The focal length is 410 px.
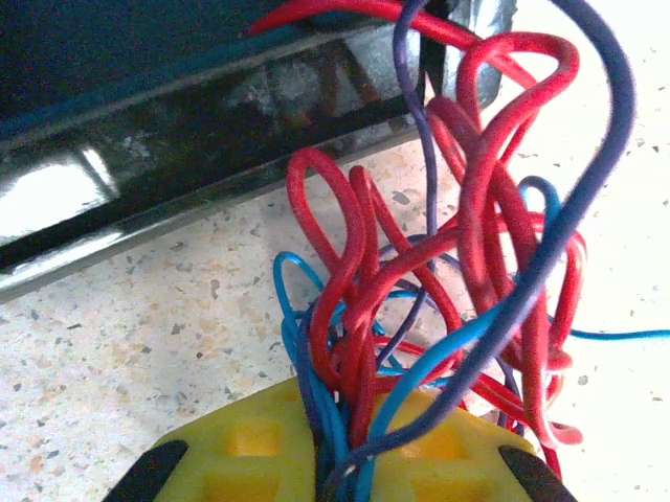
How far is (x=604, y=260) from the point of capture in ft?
0.389

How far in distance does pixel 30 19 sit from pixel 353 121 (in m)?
0.086

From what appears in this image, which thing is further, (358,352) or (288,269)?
(288,269)

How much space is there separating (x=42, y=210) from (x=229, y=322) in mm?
50

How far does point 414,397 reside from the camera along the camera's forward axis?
7.8 centimetres

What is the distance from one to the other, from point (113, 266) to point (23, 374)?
0.033m

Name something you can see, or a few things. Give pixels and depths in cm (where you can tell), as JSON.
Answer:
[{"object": "black bin", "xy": [126, 126], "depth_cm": 6.2}, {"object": "cables", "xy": [461, 261]}]

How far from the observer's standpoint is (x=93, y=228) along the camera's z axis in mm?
71

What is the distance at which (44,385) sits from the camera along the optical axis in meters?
0.097

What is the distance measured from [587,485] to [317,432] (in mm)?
97

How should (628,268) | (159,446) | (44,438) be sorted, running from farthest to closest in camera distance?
(628,268), (44,438), (159,446)

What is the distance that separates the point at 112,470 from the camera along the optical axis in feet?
0.323

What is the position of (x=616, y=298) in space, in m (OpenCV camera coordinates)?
(0.083, 0.014, 0.118)

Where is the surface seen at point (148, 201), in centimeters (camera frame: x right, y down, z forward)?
(-3.3, -0.9, 7.2)

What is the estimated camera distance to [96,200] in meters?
0.068

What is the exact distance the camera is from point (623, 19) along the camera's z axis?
0.122 m

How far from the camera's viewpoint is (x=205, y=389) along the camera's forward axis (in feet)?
0.335

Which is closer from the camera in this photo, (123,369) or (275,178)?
(275,178)
